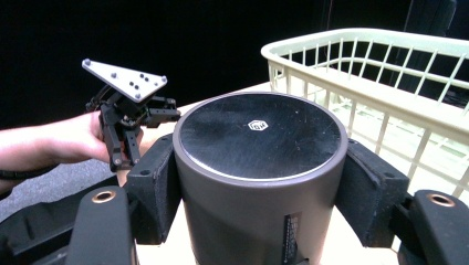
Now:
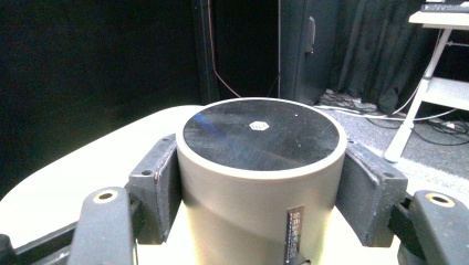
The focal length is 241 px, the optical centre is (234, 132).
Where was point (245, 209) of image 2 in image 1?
moved
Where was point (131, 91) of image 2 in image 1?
[247, 58]
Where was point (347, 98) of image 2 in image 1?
out of view
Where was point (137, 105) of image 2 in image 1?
[249, 72]
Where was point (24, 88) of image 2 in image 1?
[175, 43]
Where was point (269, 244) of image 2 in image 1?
moved
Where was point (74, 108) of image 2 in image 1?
[202, 66]
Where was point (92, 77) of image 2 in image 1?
[221, 41]
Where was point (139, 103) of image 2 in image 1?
[251, 71]
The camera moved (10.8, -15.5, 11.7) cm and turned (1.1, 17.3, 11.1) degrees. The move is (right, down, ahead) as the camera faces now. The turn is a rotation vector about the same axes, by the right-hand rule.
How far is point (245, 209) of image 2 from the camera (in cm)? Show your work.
Same point in image 1: it moved, so can't triangulate
Estimated depth ≈ 6.9 cm
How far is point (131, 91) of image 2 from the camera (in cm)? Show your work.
Same point in image 1: (247, 58)
Lens distortion: small
Without the rotation = (247, 58) rotated by (-1.1, -17.3, -11.1) degrees = (159, 66)
Shift in x = 159 − 131 = 28 px
Pixels from centre = 159 − 234 = -75 px
Depth = (focal length × move right − pixels from centre × move ahead) ÷ shift = (241 × 10.8 − (-75) × 11.7) ÷ 28 = (2602.8 − (-877.5)) ÷ 28 = 3480.3 ÷ 28 = 124.3 cm
